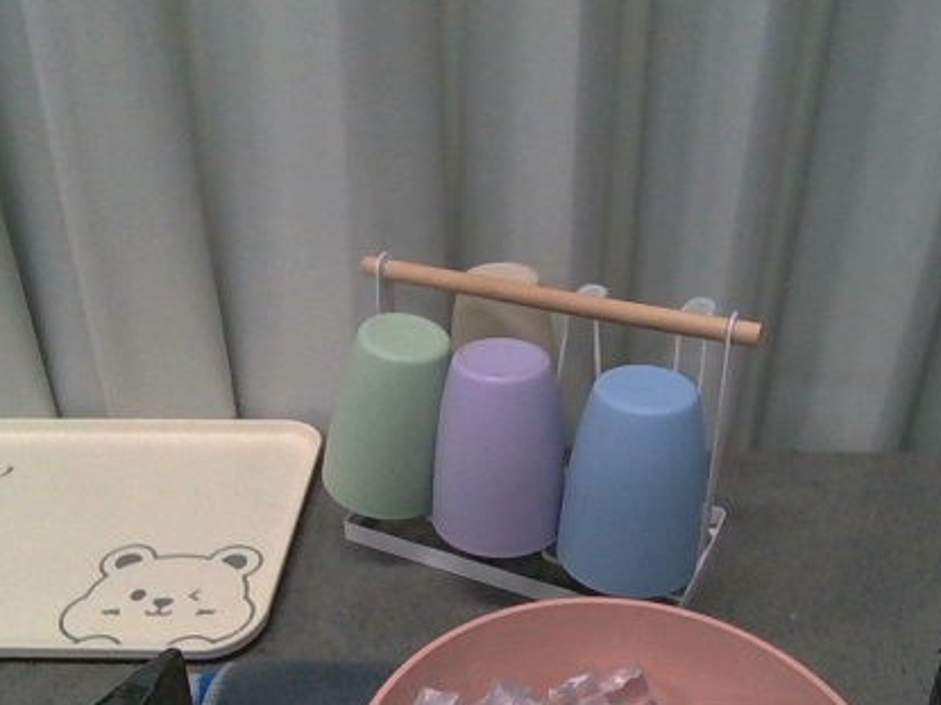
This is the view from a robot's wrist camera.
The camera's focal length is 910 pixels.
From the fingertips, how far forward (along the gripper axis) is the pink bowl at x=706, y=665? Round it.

9 in

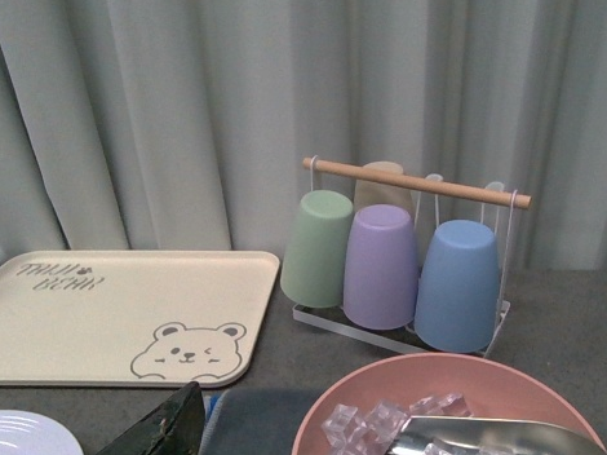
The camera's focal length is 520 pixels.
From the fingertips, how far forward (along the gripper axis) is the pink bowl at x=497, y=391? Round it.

9 in

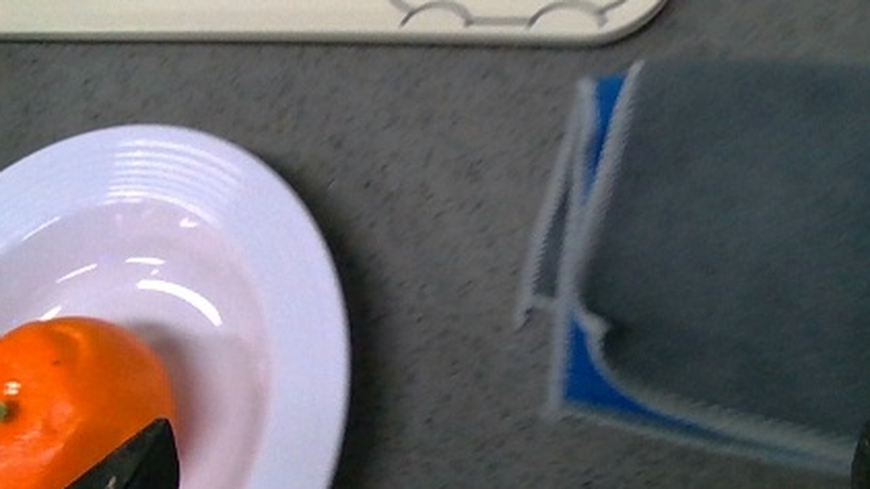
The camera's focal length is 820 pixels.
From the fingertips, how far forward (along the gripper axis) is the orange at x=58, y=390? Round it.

5 in

